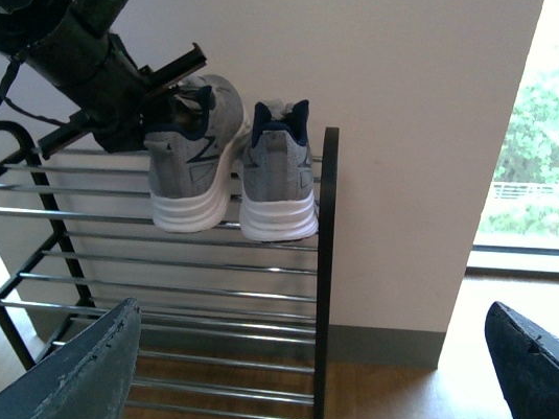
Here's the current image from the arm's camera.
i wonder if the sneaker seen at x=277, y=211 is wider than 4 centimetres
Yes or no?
Yes.
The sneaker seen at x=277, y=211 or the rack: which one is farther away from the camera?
The rack.
